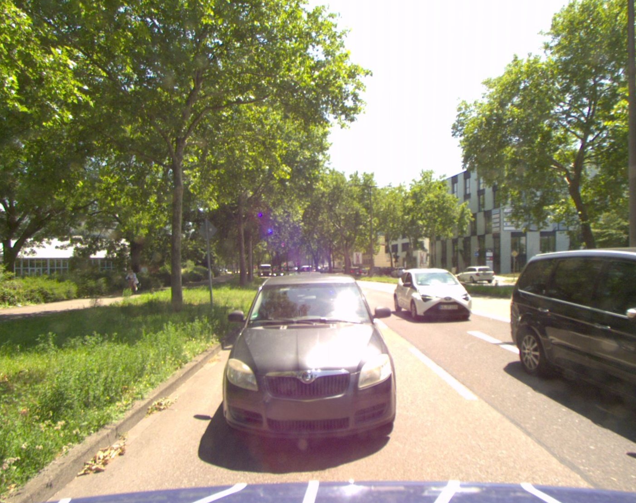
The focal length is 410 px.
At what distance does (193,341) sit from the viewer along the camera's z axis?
773cm

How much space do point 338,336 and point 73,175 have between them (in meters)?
14.5

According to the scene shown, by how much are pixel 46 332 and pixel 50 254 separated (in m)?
52.4

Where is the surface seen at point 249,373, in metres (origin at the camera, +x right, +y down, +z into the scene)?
(-0.59, 1.05, 3.51)

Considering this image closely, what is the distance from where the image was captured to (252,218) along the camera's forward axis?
126 feet

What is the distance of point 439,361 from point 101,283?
74.5ft

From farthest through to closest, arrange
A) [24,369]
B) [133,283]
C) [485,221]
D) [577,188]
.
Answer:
[485,221], [577,188], [133,283], [24,369]

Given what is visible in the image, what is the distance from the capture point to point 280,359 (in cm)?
385

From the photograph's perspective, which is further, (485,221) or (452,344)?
(485,221)

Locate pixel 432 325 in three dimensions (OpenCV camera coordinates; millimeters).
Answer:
(3271, 2084, 11670)

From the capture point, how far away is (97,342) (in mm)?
8232

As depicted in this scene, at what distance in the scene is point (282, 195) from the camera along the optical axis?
30.2 m

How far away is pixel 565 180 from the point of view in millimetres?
31953

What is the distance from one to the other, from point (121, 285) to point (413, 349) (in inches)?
889

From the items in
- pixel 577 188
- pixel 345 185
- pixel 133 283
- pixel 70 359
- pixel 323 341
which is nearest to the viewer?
pixel 323 341

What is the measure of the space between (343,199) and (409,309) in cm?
4121

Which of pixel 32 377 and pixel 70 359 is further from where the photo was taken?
pixel 70 359

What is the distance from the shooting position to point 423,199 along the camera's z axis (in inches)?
2333

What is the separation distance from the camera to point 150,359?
6.75 m

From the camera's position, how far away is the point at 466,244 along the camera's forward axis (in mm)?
66101

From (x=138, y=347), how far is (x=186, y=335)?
0.90 m

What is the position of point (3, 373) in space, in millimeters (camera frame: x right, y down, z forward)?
(-4689, 1828, 6077)
